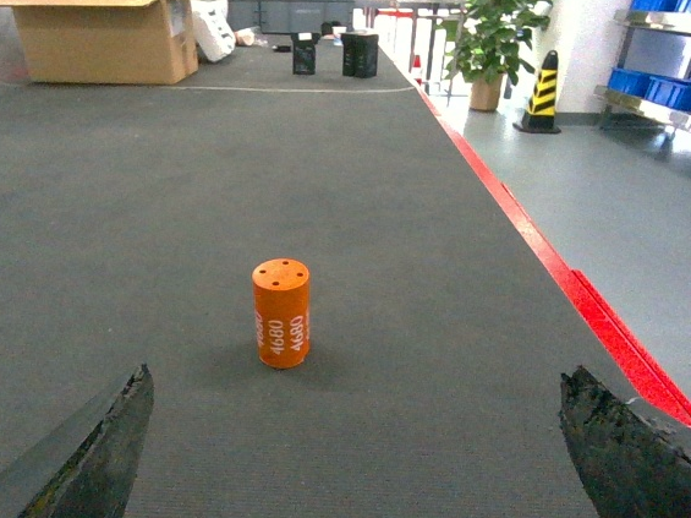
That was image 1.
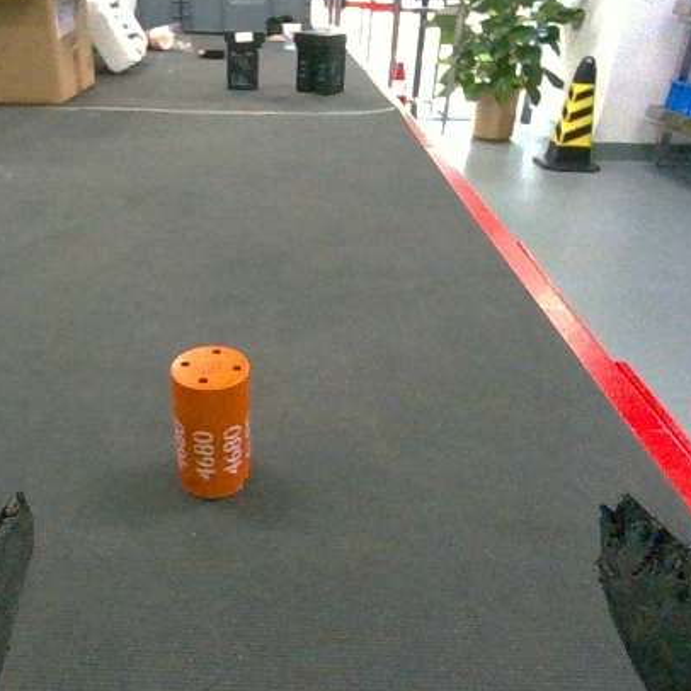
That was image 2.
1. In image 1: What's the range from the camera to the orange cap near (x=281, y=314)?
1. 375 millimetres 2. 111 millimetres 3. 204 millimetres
1
